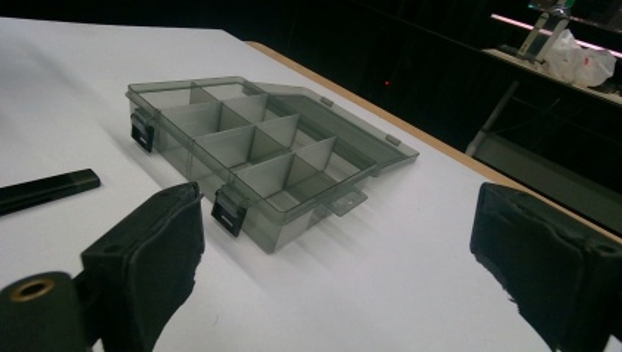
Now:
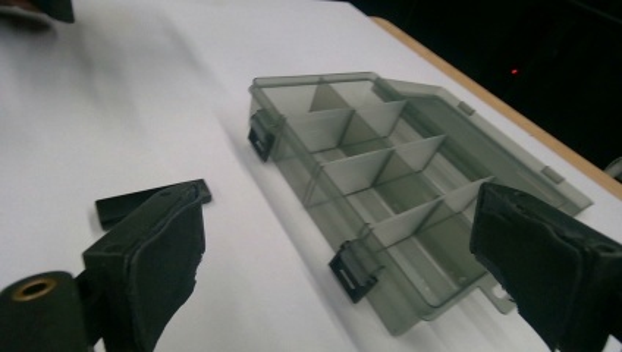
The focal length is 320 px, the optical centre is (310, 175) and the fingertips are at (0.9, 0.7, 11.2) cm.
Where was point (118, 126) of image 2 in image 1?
out of view
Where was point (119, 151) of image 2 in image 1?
out of view
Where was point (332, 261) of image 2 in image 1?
[213, 211]
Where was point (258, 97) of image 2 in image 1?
[135, 99]
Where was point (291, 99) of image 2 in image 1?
[168, 102]
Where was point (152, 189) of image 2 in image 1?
[36, 181]
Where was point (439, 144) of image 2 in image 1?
[297, 122]
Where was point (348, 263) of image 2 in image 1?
[223, 205]
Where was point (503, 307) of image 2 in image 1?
[340, 211]
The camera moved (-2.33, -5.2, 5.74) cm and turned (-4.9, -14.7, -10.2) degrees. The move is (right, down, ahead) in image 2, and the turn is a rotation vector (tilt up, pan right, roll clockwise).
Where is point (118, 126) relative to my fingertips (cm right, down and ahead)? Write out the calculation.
Same point in image 1: out of view, so can't triangulate
Depth by eye ~ 23.1 cm
Right of the camera ~ -14.0 cm
Down from the camera ~ -3.6 cm
Offset = (right, down, depth) - fingertips = (-14.0, -3.6, 23.1) - (0.9, 0.7, 11.2) = (-14.9, -4.3, 11.9) cm
Would closing now pinch that exact spot? no
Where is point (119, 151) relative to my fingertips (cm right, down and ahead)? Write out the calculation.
Same point in image 1: out of view, so can't triangulate
Depth by eye ~ 21.5 cm
Right of the camera = (x - centre x) * depth / focal length = (119 - 310) * 21.5 / 320 = -12.8 cm
Down from the camera = (y - centre y) * depth / focal length = (151 - 175) * 21.5 / 320 = -1.6 cm
Offset = (right, down, depth) - fingertips = (-12.8, -1.6, 21.5) - (0.9, 0.7, 11.2) = (-13.7, -2.3, 10.3) cm
Would closing now pinch that exact spot? no
